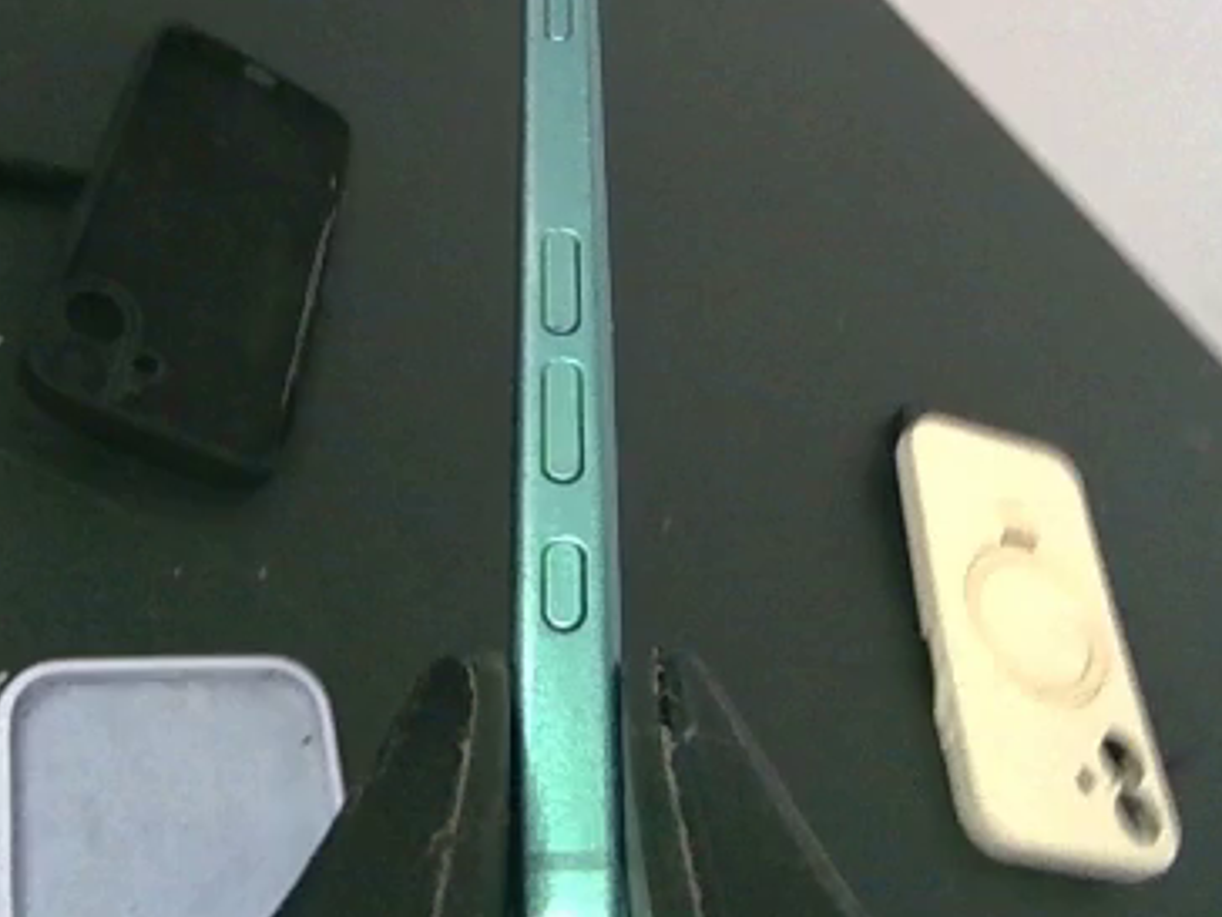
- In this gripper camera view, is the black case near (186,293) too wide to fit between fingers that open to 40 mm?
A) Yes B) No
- A) Yes
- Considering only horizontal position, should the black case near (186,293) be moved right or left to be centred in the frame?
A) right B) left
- A) right
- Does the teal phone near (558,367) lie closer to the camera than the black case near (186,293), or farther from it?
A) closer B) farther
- A) closer
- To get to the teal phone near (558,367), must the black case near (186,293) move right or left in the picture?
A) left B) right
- B) right
